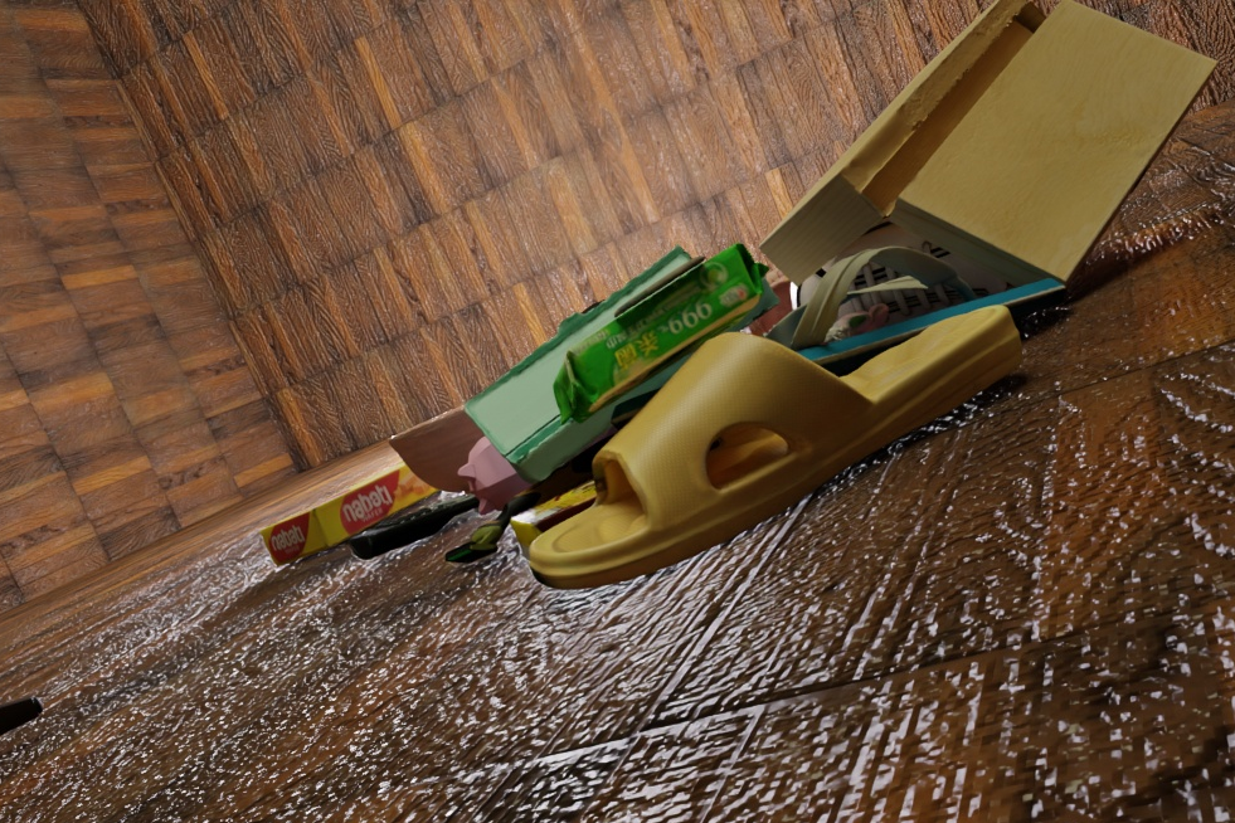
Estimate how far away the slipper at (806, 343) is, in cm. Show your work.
Edges: (615, 428), (1060, 286)
True size across the view ≈ 26.9 cm
Size in pixels = √((1060 − 615)² + (428 − 286)²) = 467 px
Focal length ≈ 1160 px
Distance = focal length × true size / size in pixels = 1160 × 26.9 / 467 = 66.8 cm
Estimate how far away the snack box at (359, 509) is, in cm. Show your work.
Edges: (268, 552), (422, 480)
True size across the view ≈ 16.9 cm
Size in pixels = √((422 − 268)² + (552 − 480)²) = 170 px
Distance = focal length × true size / size in pixels = 1160 × 16.9 / 170 = 115.3 cm
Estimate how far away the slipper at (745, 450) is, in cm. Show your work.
Edges: (543, 583), (1006, 307)
True size across the view ≈ 24.9 cm
Size in pixels = √((1006 − 543)² + (583 − 307)²) = 539 px
Distance = focal length × true size / size in pixels = 1160 × 24.9 / 539 = 53.6 cm
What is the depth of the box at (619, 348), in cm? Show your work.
Edges: (494, 449), (749, 250)
True size across the view ≈ 20.3 cm
Size in pixels = √((749 − 494)² + (449 − 250)²) = 323 px
Distance = focal length × true size / size in pixels = 1160 × 20.3 / 323 = 72.9 cm
